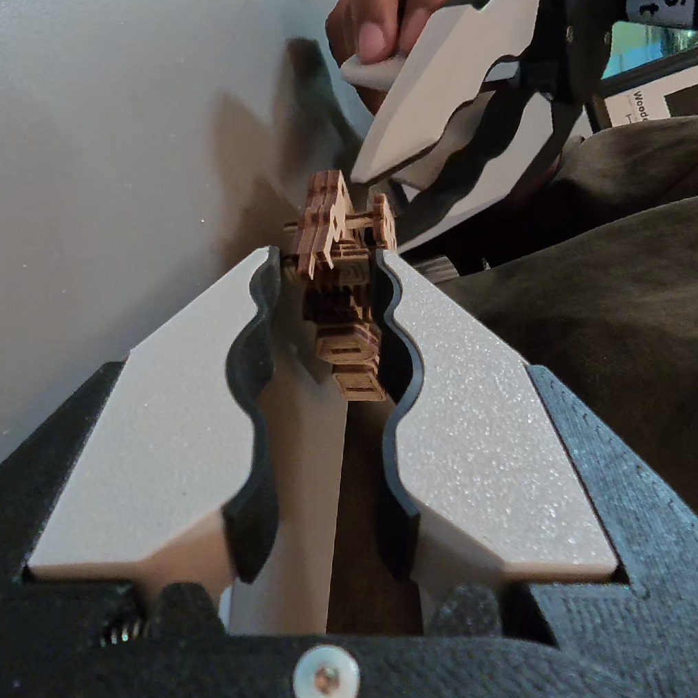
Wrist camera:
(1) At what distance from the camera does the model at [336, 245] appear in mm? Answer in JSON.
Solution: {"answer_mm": 141}
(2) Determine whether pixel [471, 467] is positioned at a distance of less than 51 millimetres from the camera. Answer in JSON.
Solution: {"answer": false}
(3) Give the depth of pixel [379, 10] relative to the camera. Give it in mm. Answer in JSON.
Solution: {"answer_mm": 190}
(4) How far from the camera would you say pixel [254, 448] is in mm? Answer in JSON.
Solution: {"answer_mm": 79}
